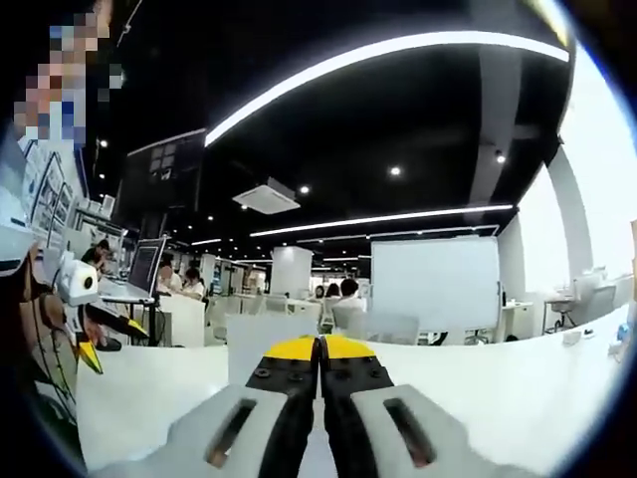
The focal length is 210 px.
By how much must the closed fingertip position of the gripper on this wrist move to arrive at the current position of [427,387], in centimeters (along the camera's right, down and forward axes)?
(27.6, 33.1, 27.2)

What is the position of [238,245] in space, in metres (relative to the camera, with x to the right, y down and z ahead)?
(-2.274, 0.093, 5.608)

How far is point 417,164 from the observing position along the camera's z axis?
9.168 feet

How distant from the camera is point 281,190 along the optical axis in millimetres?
3378

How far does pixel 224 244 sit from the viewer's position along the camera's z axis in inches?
220.23

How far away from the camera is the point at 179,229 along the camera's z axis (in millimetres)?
5210

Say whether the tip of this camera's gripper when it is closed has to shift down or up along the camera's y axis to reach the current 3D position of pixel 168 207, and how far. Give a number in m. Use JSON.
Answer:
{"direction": "up", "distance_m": 0.196}

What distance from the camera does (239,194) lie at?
3.38 meters

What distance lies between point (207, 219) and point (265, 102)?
14.297 ft

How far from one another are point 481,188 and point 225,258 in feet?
21.71

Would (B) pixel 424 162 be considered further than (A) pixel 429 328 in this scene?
Yes

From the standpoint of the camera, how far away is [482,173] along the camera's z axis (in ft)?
8.33

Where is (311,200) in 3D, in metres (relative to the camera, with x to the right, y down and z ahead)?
(-0.163, -0.837, 4.169)

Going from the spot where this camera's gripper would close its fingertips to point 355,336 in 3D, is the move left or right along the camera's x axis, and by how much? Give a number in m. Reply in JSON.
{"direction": "right", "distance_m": 0.207}

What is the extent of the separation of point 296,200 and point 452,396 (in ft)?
11.97

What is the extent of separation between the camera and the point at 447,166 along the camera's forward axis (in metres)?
2.67

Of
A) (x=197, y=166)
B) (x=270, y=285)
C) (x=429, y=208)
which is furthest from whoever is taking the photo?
(x=270, y=285)

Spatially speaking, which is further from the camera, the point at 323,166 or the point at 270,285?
the point at 270,285

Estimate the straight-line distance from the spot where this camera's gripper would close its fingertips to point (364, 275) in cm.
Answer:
307.1

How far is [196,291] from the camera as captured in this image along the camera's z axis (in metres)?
2.38

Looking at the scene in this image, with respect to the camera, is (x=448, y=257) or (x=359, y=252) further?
(x=359, y=252)

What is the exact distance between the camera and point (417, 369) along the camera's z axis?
1.782 feet

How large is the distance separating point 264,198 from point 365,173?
1.75m

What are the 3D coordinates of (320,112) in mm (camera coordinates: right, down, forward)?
(22, -1522, 2114)

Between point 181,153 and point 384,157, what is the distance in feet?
9.05

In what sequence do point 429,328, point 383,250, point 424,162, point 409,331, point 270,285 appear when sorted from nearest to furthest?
point 409,331 → point 429,328 → point 383,250 → point 424,162 → point 270,285

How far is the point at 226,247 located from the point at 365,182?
4.31 metres
